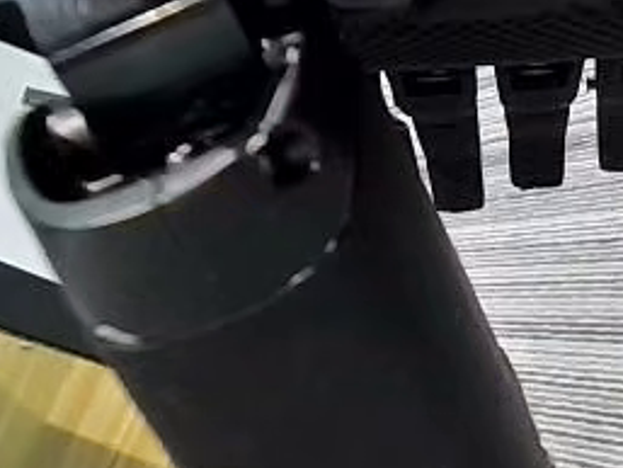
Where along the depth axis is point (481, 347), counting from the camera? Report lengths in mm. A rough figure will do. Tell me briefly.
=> Point (481, 347) sits 74 millimetres from the camera.
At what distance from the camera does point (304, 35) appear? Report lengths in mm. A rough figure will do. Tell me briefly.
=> In camera coordinates, point (304, 35) has a depth of 61 millimetres.
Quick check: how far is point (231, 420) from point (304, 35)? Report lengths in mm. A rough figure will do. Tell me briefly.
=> The distance of point (231, 420) from point (304, 35) is about 34 millimetres.
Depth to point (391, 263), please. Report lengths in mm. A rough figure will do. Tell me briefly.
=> The distance between the lens and point (391, 263) is 65 millimetres.
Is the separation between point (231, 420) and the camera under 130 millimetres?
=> Yes
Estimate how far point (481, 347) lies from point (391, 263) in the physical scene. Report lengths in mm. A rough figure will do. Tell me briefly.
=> The Euclidean distance from point (391, 263) to point (481, 347) measures 16 millimetres.
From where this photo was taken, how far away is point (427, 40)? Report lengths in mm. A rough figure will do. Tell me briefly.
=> Point (427, 40) is at a depth of 64 millimetres.
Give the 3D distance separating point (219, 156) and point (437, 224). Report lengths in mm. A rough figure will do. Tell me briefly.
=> The distance of point (219, 156) from point (437, 224) is about 23 millimetres.
